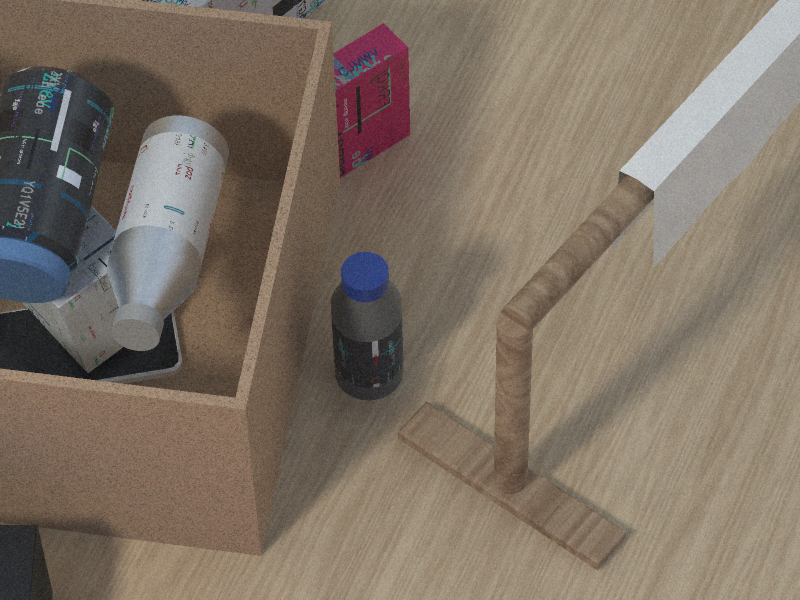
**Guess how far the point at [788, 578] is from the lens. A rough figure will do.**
1.9m.

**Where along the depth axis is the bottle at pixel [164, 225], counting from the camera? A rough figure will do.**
1.8m.

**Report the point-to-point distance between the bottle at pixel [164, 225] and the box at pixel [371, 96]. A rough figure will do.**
0.2m.

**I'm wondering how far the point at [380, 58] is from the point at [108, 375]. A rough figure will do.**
0.3m.

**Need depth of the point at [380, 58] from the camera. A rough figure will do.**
2.0m.

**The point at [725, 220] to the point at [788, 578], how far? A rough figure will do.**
0.3m.

